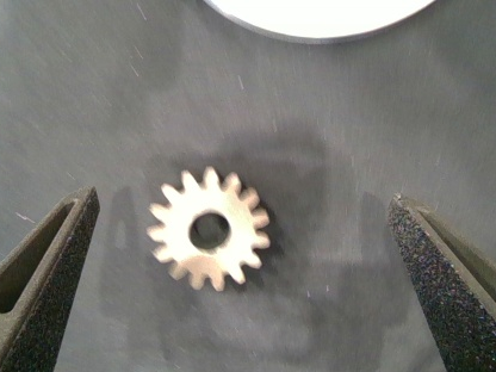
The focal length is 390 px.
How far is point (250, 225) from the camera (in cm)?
14.7
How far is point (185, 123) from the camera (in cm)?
15.5
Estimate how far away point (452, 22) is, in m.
0.147
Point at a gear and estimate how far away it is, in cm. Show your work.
Position in the image: (209, 197)
Opposite edges: (208, 167), (208, 278)
Span in the image = 278 − 167 = 111 px
Physical span ≈ 4.3 cm
Depth = focal length × physical span / span in the image = 390 × 4.3 / 111 = 15.1 cm
